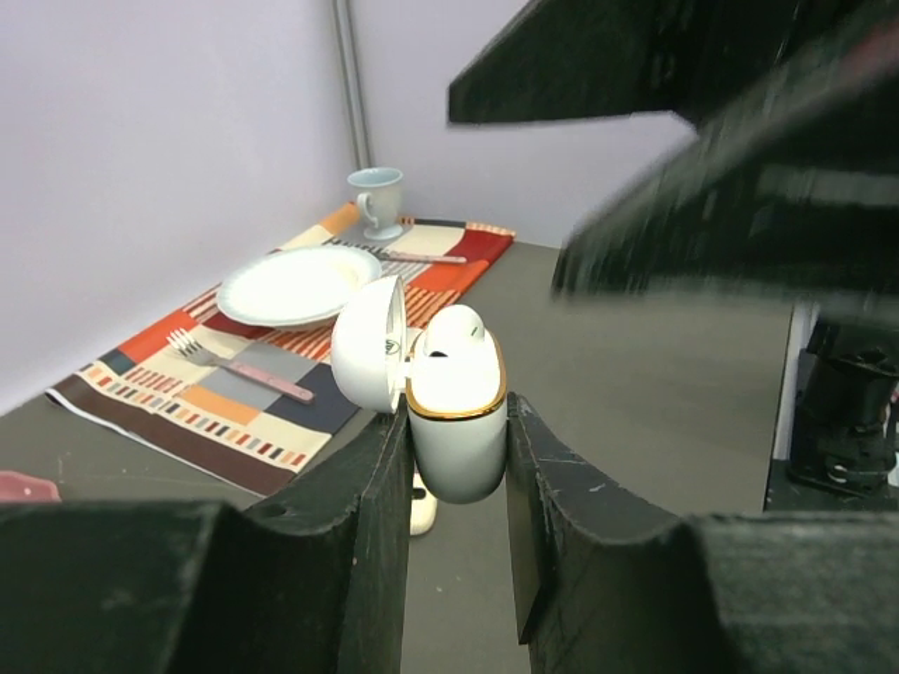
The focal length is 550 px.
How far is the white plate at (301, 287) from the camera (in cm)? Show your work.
Physical size ≈ 20.4 cm
Edge pixels: (218, 305), (381, 270)
Apparent size = √((381 − 218)² + (305 − 270)²) = 167 px
Depth = focal length × physical size / apparent size = 550 × 20.4 / 167 = 67.2 cm
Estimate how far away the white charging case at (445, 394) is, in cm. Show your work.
Physical size ≈ 5.1 cm
Edge pixels: (355, 294), (504, 460)
Apparent size = √((504 − 355)² + (460 − 294)²) = 223 px
Depth = focal length × physical size / apparent size = 550 × 5.1 / 223 = 12.6 cm
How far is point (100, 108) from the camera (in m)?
0.61
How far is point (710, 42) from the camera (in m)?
0.16
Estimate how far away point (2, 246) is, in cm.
56.4
